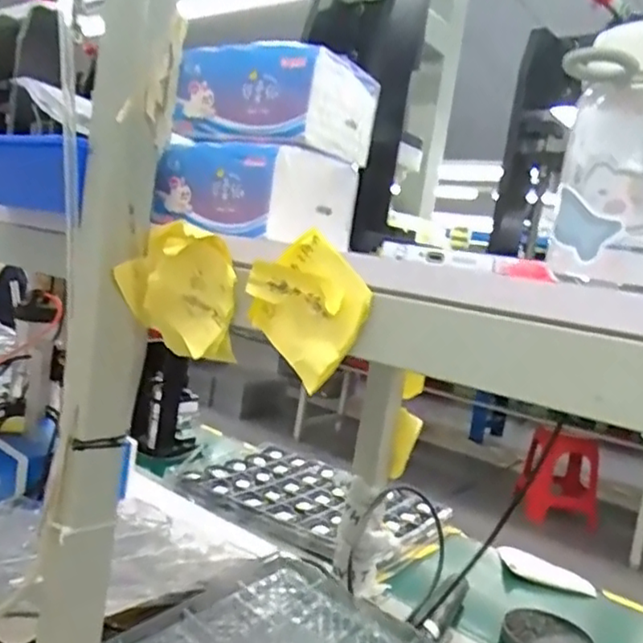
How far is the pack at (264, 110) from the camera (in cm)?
51.8
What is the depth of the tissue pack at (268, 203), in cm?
51.4
